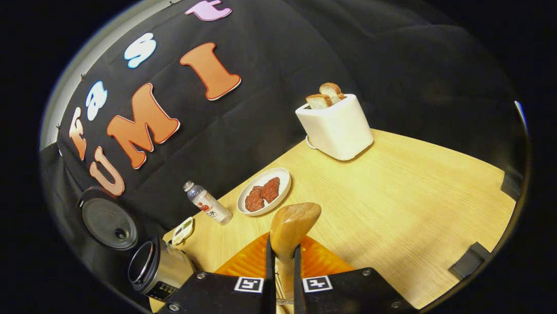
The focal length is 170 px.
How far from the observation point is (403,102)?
50.1 cm

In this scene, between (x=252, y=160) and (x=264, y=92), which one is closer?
(x=264, y=92)

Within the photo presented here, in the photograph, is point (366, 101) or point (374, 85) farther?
point (366, 101)

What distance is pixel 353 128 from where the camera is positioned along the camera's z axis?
346 mm

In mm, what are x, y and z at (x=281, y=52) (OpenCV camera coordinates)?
(11, -521, 588)

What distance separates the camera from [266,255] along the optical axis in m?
0.099

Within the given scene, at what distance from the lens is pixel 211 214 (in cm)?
47.0

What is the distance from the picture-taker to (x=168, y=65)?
48.3 cm

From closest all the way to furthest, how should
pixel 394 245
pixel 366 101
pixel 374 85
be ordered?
pixel 394 245, pixel 374 85, pixel 366 101

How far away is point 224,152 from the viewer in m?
0.690

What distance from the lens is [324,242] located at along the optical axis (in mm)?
252

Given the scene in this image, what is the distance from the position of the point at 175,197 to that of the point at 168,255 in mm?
496

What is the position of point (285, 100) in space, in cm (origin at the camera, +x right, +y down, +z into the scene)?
(3.0, -27.8, 67.2)

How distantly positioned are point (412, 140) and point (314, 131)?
0.269 meters

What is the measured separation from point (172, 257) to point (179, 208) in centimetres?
52.1

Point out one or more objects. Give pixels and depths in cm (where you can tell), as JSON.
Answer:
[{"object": "rice cooker", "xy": [159, 269]}, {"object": "wooden table", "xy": [413, 217], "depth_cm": 17.6}, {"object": "white toaster", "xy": [334, 127], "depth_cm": 34.6}, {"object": "wooden spoon", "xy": [291, 228], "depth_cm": 9.9}, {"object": "chopstick holder", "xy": [279, 292]}, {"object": "small bottle", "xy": [207, 203], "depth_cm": 45.9}]

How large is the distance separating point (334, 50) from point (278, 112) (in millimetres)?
458

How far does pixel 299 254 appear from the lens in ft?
0.330
